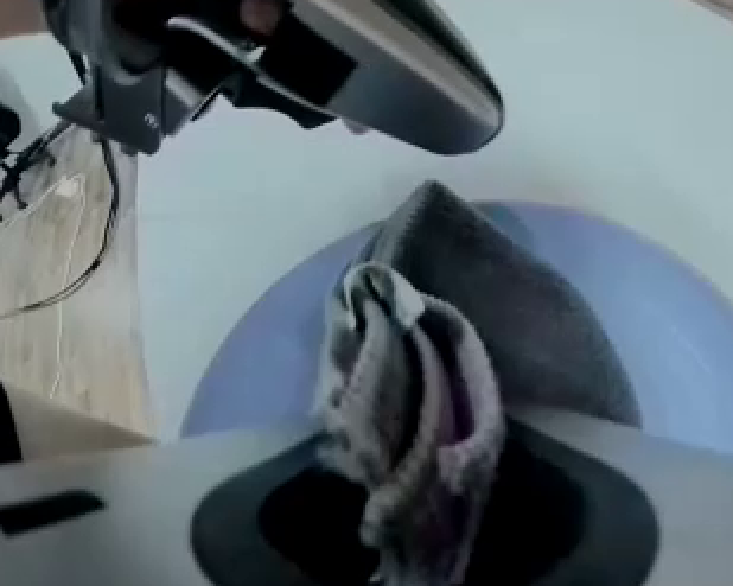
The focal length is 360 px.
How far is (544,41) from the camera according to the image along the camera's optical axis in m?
0.245

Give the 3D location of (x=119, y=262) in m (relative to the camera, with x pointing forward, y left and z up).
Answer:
(1.595, 1.178, 0.106)

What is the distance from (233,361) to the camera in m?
0.165

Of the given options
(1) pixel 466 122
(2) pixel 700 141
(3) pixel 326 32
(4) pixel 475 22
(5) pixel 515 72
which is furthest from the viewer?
(4) pixel 475 22

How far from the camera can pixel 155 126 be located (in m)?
0.128

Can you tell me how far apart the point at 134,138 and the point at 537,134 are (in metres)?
0.234

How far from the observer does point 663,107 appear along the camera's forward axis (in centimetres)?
18.5

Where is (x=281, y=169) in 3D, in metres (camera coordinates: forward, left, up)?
(0.254, 0.065, 0.089)

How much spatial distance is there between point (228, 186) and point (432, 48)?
213mm

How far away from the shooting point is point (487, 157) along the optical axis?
0.213 meters

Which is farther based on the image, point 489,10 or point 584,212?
point 489,10

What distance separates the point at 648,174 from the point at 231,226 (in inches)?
11.04

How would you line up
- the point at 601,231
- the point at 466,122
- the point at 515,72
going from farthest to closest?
the point at 515,72
the point at 601,231
the point at 466,122

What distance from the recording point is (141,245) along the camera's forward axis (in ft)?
0.870

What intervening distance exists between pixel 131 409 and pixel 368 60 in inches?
63.51

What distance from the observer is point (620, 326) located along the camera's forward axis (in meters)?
0.142

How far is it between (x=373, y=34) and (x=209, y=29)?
5.1cm

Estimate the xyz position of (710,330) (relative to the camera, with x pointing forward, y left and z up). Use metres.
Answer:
(0.112, -0.142, -0.023)

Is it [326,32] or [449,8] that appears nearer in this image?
[326,32]

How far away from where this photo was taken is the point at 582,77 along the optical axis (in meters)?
0.217

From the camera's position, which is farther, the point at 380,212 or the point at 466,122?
the point at 380,212

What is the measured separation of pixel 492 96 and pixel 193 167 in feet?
0.878

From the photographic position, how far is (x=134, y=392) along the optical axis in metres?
1.332
